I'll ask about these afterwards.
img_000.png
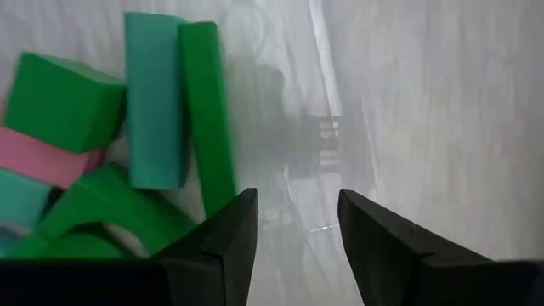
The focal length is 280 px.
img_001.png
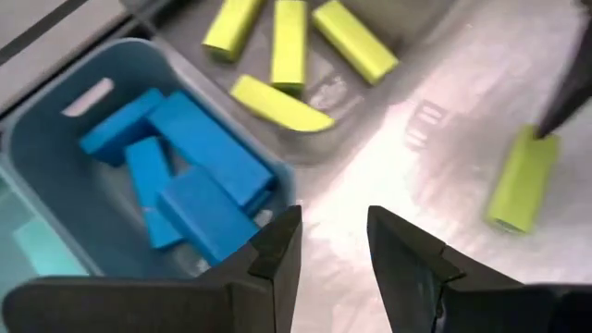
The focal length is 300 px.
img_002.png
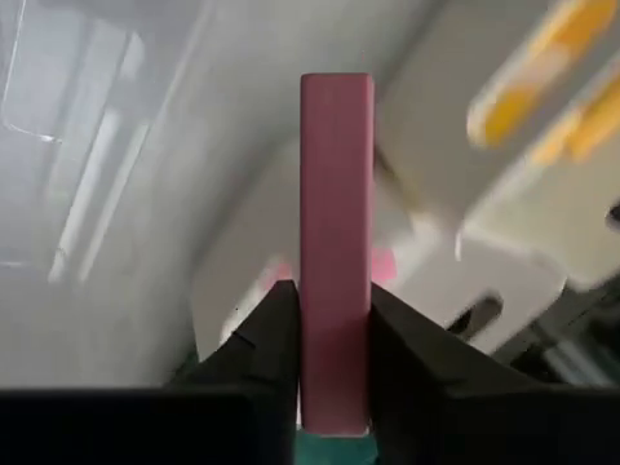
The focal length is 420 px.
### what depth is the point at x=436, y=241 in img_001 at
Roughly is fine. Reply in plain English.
Maybe 0.08 m.

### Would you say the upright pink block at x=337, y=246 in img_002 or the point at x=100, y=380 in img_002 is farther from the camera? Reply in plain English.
The point at x=100, y=380 in img_002 sits farther back.

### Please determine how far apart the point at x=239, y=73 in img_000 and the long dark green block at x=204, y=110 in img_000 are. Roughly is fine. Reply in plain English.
Estimated: 0.03 m.

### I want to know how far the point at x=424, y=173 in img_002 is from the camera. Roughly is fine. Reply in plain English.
About 0.17 m from the camera.

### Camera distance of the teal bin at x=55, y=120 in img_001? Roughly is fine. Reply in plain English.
The depth is 0.18 m.

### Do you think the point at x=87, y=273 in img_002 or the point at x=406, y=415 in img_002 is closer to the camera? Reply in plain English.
The point at x=406, y=415 in img_002 is closest.

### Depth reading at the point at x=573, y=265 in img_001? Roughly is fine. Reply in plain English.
Approximately 0.20 m.

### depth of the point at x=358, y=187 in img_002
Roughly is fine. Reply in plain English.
0.08 m from the camera.

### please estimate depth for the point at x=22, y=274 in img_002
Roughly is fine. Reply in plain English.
The depth is 0.19 m.

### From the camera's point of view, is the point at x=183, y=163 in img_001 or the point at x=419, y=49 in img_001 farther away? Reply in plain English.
The point at x=419, y=49 in img_001 sits farther back.

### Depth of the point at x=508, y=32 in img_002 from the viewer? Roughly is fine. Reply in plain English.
Somewhere near 0.16 m.

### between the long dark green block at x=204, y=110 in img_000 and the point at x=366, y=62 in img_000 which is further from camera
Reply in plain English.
My answer is the point at x=366, y=62 in img_000.

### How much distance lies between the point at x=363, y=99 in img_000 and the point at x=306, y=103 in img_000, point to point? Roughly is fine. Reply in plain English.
Just about 0.03 m.

